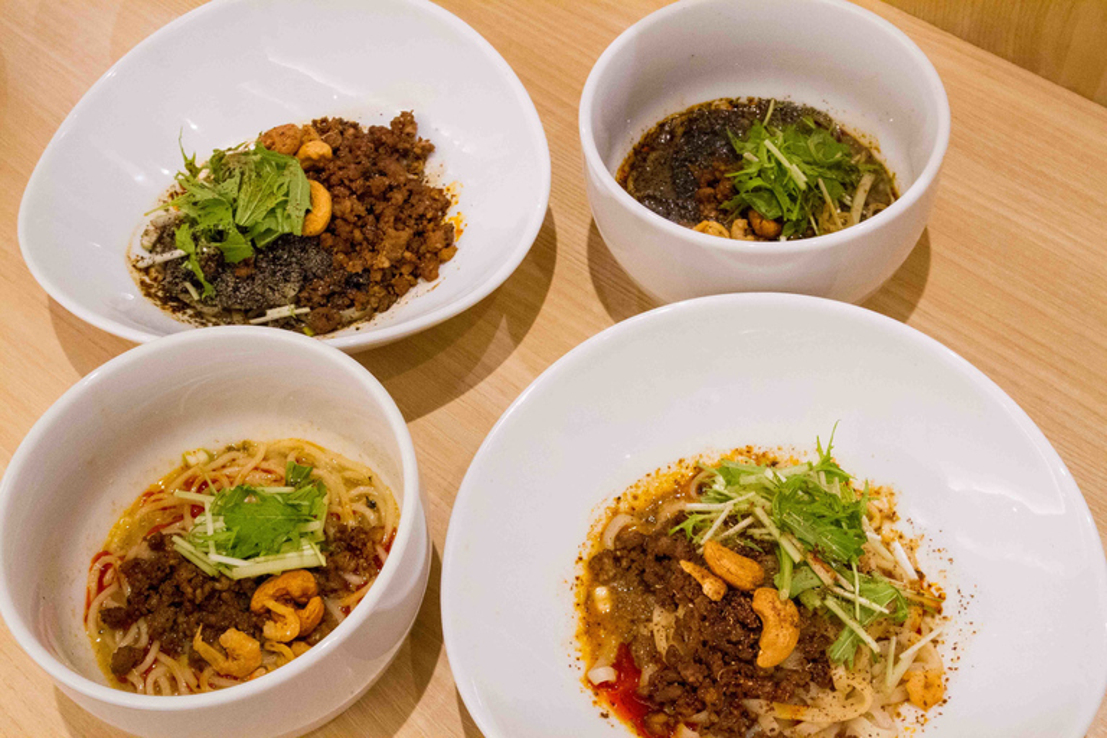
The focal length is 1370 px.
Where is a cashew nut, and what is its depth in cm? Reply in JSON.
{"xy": [776, 627], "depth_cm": 46.0}
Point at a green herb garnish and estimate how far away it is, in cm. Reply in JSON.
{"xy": [800, 536], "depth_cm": 48.3}
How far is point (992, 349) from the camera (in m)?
0.54
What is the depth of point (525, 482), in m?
0.49
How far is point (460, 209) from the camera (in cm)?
58.4
